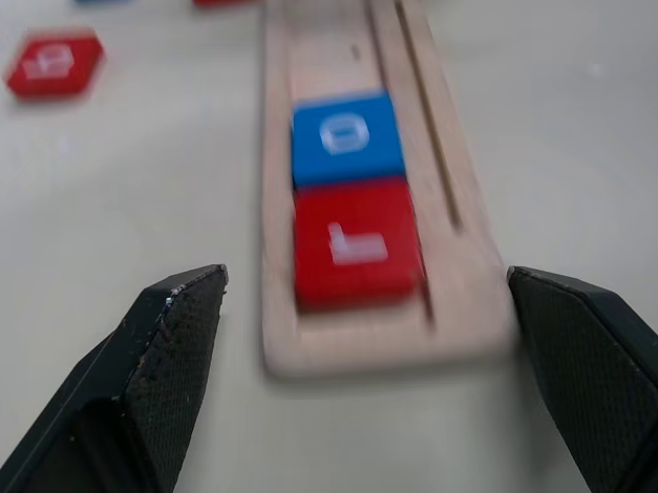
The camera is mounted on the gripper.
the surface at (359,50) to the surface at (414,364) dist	4.4 inches
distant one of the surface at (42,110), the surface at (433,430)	the surface at (42,110)
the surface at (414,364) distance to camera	3.6 inches
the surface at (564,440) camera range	3.0 inches
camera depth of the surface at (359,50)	5.8 inches
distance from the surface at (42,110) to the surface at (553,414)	7.3 inches
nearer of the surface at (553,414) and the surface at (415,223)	the surface at (553,414)
